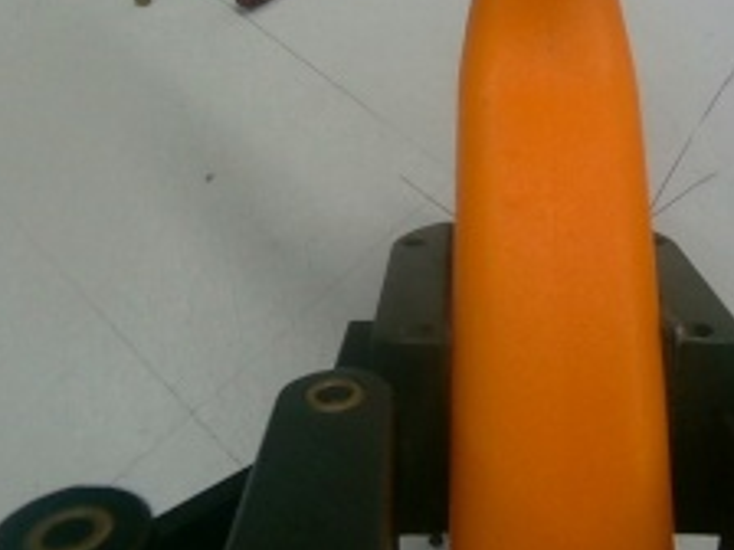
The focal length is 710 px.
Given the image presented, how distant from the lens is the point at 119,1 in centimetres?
24.2

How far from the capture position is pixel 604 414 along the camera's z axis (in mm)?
71

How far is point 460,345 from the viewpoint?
7.9cm

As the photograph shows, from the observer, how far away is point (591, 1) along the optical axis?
0.292 ft

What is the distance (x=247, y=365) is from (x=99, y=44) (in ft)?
0.399

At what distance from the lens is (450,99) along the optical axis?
211 millimetres

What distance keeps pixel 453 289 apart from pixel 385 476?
29 mm

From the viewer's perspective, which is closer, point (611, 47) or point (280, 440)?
point (280, 440)

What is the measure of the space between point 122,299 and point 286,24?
0.334ft

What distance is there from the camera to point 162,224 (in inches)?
7.92

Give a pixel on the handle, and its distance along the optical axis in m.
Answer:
(558,256), 0.078 m

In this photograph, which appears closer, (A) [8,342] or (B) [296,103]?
(A) [8,342]

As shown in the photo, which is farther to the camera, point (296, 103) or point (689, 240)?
point (296, 103)

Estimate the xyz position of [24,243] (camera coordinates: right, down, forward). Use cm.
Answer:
(-9.0, -0.9, 20.3)

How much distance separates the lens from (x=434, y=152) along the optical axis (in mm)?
203

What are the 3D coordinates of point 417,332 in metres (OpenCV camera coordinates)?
(0.006, 0.006, 0.080)

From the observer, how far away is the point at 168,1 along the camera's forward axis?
0.240 meters
